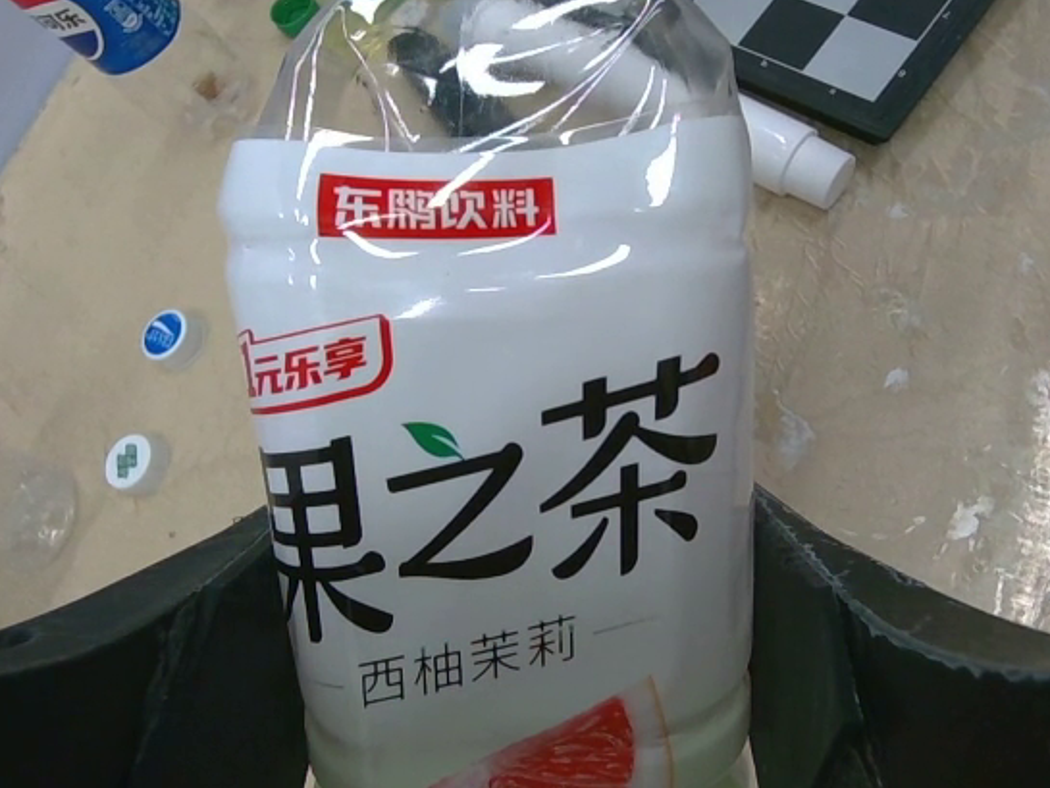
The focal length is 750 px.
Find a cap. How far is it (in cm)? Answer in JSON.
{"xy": [135, 465], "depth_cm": 38.0}
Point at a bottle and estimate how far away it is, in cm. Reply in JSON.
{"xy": [488, 224], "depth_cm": 8.4}
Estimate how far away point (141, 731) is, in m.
0.07
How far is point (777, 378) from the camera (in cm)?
31.2
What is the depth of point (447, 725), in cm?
9.7
